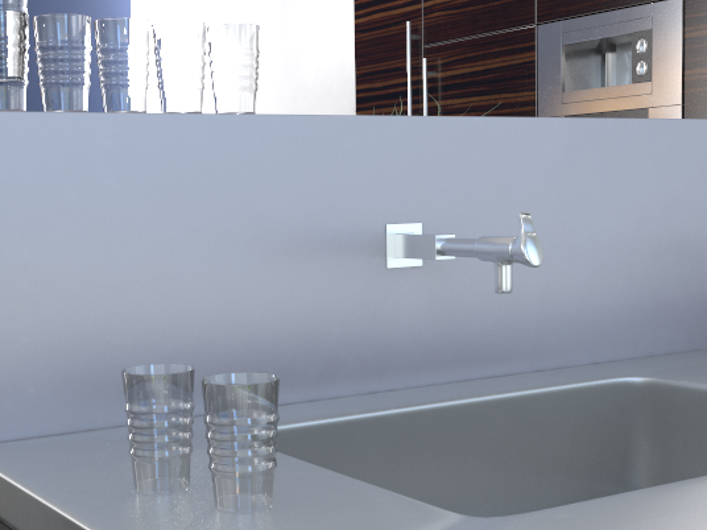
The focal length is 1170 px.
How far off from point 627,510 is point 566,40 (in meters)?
4.31

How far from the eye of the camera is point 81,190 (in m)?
1.40

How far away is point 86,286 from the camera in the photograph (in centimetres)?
141

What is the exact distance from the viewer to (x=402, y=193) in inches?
66.2

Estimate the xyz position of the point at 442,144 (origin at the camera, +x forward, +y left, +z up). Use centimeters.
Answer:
(172, -13, 17)

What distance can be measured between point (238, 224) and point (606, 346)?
0.71 metres

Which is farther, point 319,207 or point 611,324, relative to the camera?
point 611,324

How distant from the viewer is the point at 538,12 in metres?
5.26

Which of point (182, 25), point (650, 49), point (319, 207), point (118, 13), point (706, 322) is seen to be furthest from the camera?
point (118, 13)

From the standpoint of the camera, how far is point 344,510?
1.05 metres

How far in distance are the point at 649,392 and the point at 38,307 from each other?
927mm

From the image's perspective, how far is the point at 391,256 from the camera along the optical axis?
5.49 ft

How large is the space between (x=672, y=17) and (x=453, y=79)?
4.33ft

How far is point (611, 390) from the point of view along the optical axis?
1782 mm

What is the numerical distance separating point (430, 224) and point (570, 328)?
0.33m

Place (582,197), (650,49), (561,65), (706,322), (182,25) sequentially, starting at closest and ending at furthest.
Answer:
1. (182,25)
2. (582,197)
3. (706,322)
4. (650,49)
5. (561,65)

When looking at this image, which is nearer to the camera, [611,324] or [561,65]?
[611,324]

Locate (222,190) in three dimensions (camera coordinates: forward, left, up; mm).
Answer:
(1516, 171, 97)

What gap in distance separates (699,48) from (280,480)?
3823 mm

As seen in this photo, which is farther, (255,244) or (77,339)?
(255,244)

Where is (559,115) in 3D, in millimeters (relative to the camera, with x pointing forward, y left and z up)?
(5190, -888, 646)

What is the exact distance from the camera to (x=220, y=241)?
4.98 feet

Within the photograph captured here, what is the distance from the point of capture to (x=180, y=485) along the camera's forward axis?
1.11 metres
